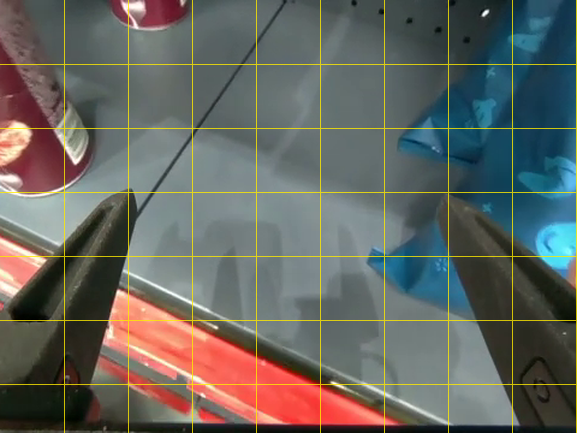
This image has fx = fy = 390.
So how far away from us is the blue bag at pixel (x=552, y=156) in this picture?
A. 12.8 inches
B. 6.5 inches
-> B.
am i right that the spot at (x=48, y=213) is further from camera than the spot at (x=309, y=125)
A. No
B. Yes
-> A.
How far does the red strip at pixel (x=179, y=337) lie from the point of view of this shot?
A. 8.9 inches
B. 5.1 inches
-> A.
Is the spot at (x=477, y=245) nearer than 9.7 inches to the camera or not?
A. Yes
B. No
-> A.
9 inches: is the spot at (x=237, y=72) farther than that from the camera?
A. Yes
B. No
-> A.
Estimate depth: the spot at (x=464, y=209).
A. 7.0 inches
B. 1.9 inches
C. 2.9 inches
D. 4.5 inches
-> D.
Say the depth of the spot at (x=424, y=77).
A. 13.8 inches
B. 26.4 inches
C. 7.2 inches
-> A.
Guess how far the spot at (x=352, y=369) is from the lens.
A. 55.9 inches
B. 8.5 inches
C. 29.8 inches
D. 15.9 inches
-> B.
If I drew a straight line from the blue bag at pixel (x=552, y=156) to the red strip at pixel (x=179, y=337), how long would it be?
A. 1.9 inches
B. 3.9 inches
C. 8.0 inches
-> C.
